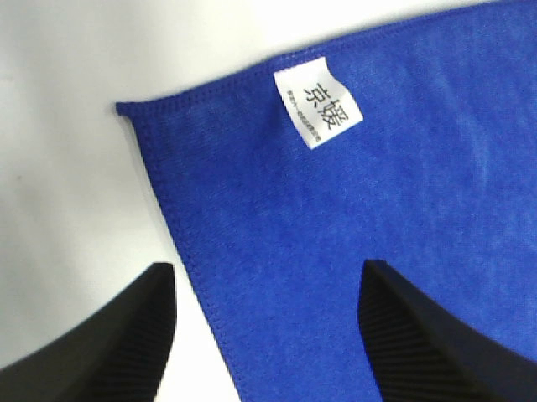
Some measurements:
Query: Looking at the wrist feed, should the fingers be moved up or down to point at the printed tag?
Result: up
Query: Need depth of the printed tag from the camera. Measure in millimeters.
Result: about 170 mm
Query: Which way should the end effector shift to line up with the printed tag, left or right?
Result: right
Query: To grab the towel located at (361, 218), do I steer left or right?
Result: right
